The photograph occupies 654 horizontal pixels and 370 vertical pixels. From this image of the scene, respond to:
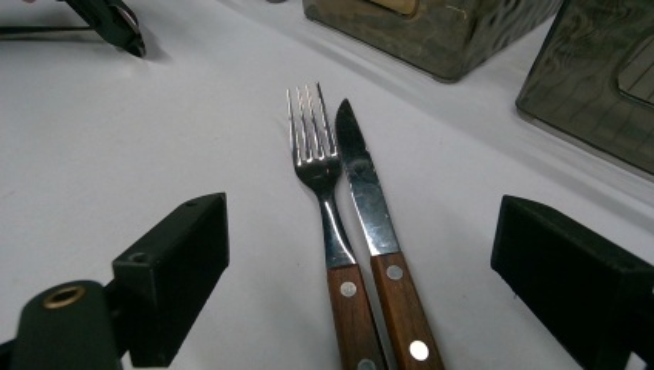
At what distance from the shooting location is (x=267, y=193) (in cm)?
16.3

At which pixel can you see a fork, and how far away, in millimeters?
(321, 165), 170 millimeters

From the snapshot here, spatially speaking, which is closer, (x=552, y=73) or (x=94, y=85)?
(x=552, y=73)

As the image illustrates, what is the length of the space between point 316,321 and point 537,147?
14.2 centimetres

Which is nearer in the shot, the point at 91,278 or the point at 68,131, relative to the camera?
the point at 91,278

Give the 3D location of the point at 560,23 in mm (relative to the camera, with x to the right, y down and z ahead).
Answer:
(107, -74, 152)

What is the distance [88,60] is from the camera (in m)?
0.258

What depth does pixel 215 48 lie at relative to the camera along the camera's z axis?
0.257 m

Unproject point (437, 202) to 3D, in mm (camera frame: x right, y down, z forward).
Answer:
(51, 8, 154)

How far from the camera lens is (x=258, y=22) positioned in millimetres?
282

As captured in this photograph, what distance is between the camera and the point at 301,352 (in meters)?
0.117

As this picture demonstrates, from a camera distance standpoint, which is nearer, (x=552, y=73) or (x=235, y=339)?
(x=235, y=339)

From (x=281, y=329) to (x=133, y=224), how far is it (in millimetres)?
89

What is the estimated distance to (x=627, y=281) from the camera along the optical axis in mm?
59

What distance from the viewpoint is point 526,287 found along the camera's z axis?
82mm

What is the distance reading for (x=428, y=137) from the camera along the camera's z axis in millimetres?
182

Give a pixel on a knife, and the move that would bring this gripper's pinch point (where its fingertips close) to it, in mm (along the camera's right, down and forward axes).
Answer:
[364,188], offset (9, -5, 44)

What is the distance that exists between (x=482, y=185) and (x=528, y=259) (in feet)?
0.275

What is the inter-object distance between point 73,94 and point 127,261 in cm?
23.1
